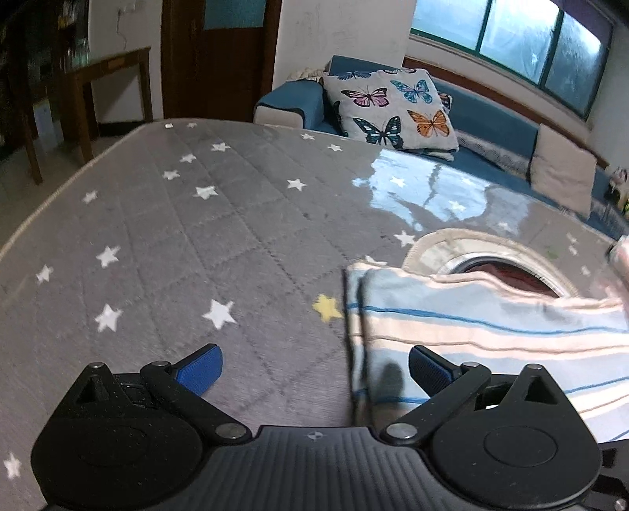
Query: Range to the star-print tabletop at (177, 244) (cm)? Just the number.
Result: 23.5
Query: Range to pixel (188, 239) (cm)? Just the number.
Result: 24.1
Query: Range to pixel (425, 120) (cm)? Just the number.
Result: 120.7
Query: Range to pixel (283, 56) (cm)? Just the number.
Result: 144.7
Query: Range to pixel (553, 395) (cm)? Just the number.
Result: 6.3
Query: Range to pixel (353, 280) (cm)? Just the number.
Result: 23.2
